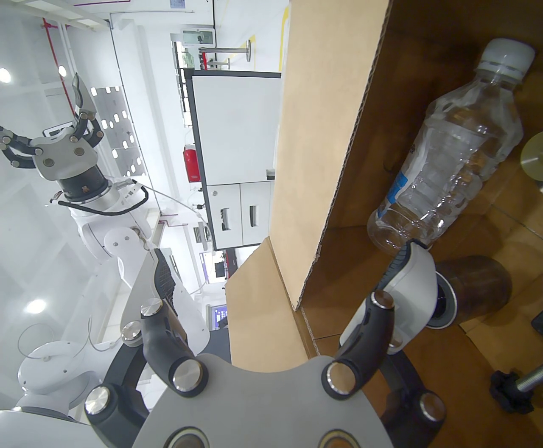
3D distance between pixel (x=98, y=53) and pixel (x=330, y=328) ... 7.479 m.
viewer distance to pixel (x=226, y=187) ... 0.821 m.
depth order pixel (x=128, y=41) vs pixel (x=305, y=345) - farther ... Pixel (x=128, y=41).
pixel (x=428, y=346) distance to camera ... 0.174 m.
